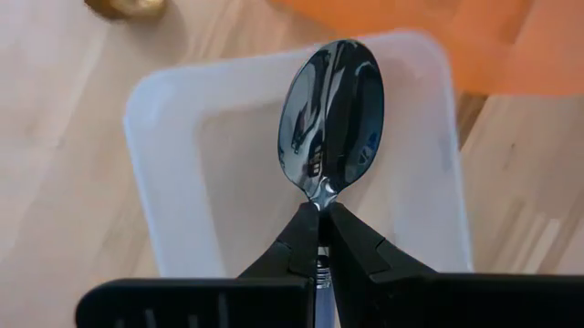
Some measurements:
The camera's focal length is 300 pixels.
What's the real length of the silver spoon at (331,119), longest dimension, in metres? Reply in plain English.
The real-world length of the silver spoon at (331,119) comes to approximately 0.055 metres.
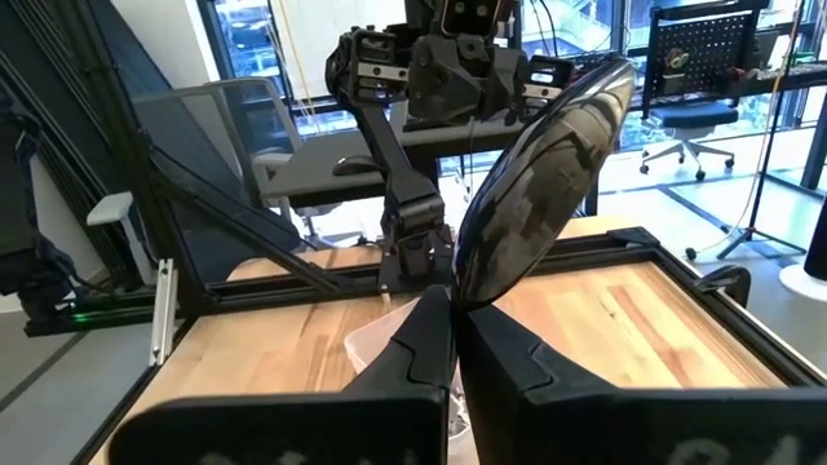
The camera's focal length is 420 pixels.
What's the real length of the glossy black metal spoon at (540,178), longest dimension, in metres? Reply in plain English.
The real-world length of the glossy black metal spoon at (540,178) comes to approximately 0.060 metres.
